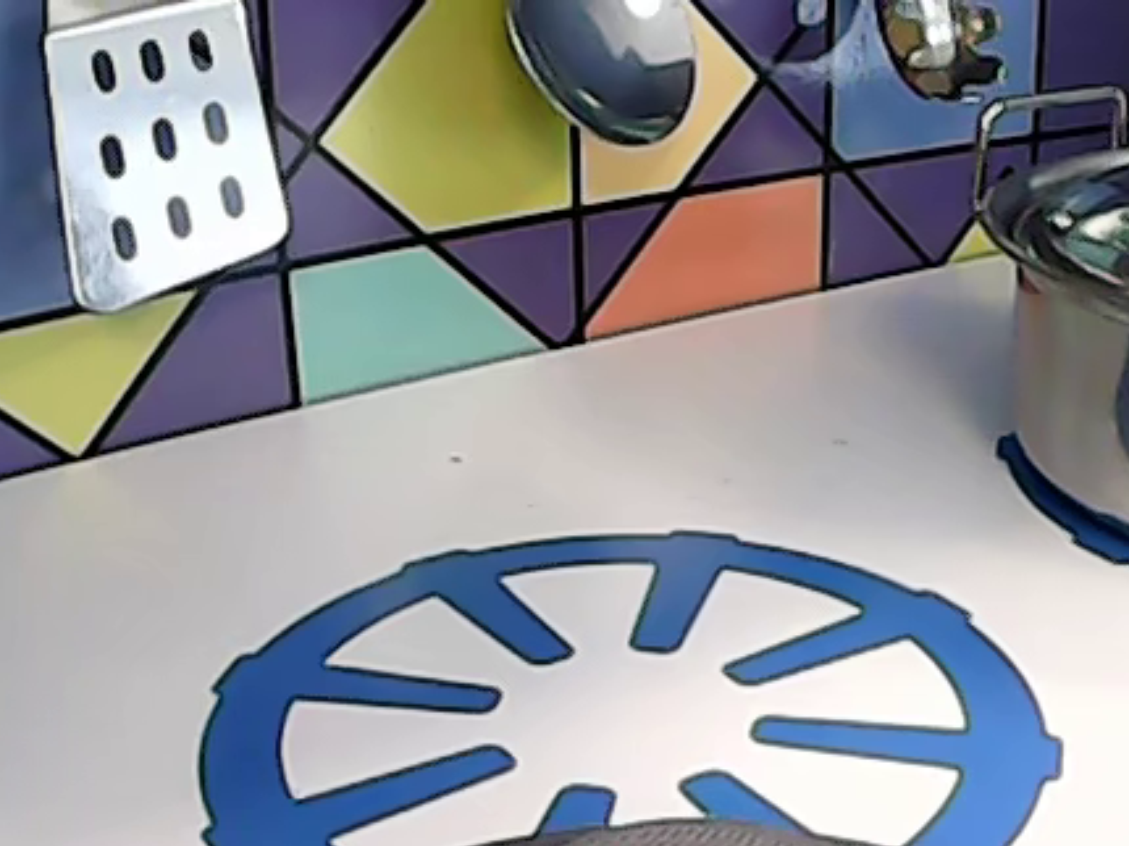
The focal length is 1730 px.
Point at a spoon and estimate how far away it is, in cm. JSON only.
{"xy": [613, 64], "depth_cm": 25.3}
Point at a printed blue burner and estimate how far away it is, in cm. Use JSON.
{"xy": [269, 834], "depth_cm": 17.0}
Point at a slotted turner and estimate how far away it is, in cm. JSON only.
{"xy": [169, 182], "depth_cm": 23.9}
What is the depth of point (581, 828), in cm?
16.4
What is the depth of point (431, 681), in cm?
19.9
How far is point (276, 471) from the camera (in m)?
0.259
